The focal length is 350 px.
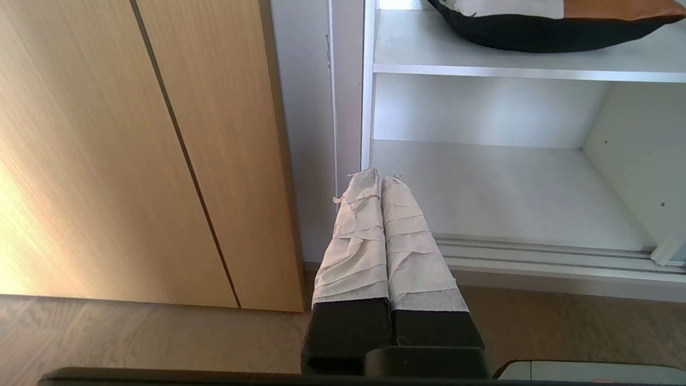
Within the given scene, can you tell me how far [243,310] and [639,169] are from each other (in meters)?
1.083

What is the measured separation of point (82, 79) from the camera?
417mm

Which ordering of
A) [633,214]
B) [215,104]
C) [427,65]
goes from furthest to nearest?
[633,214]
[427,65]
[215,104]

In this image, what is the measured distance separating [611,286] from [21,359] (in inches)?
55.54

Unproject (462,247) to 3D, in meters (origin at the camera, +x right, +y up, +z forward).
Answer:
(0.311, -0.126, 0.908)

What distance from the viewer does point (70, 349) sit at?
785mm

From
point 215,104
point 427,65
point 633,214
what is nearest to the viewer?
point 215,104

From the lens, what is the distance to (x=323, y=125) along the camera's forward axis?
59.8 cm

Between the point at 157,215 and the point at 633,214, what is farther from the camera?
the point at 633,214

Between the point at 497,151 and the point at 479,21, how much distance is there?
63.6cm

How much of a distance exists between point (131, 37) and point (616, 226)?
3.762 ft

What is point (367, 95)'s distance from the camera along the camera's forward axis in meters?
0.546

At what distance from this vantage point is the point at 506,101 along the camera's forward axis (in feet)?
3.604

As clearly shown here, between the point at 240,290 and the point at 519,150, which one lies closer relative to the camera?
the point at 240,290

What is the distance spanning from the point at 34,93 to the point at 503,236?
98.7 centimetres

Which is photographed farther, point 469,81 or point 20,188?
point 469,81

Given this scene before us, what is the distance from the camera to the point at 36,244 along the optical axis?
2.026ft

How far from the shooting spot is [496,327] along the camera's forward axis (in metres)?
0.808

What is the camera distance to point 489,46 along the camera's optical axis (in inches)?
27.57

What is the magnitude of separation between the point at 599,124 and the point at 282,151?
42.12 inches

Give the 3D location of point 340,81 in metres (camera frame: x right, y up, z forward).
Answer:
(-0.006, 0.188, 0.550)

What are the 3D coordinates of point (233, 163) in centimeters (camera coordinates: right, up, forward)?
(-15.8, 5.2, 50.0)

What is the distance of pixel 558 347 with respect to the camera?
2.534ft
